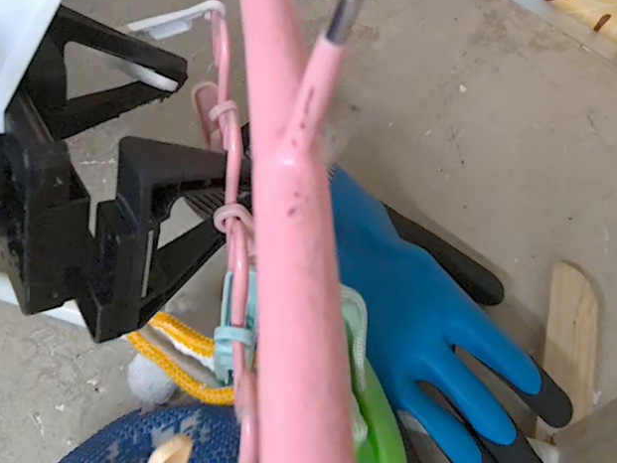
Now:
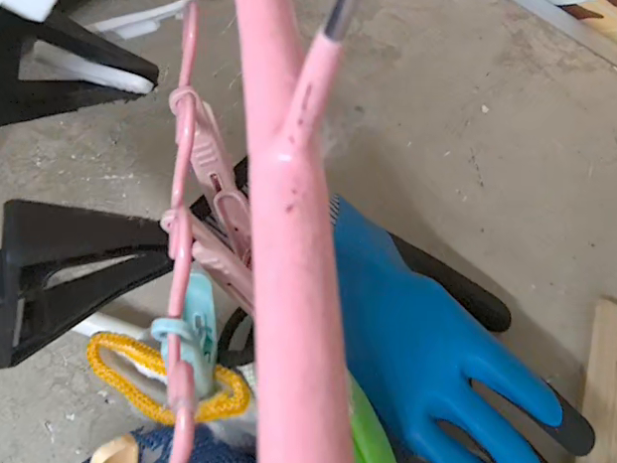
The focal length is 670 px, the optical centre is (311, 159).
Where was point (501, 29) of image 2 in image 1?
[475, 10]
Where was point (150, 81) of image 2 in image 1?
moved
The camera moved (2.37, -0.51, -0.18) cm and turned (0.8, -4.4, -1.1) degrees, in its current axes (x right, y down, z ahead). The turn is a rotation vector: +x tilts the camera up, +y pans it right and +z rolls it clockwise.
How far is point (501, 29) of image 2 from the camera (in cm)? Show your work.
Match in image 1: (475, 10)
Lens distortion: small, but non-square pixels can throw off triangulation
Depth by eye ~ 51.8 cm
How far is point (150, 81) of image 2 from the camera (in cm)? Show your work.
Match in image 1: it moved, so can't triangulate
Depth by eye ~ 30.8 cm
